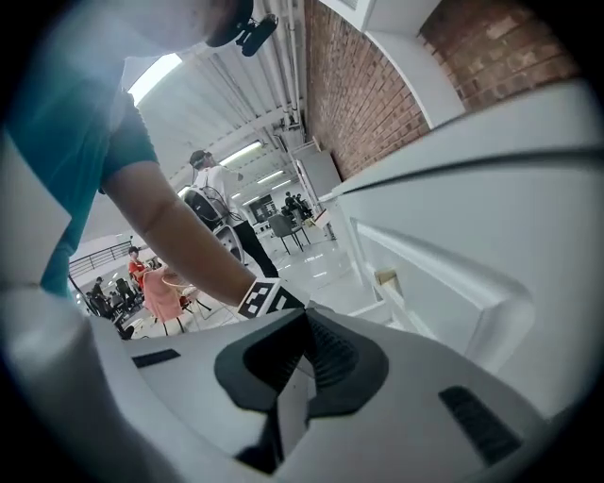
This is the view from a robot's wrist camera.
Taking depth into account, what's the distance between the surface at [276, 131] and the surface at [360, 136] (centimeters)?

282.0 cm

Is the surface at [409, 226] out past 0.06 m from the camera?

yes

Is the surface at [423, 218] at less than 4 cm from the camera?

no

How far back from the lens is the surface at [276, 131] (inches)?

117.0 in

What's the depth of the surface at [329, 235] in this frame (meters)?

2.629 m

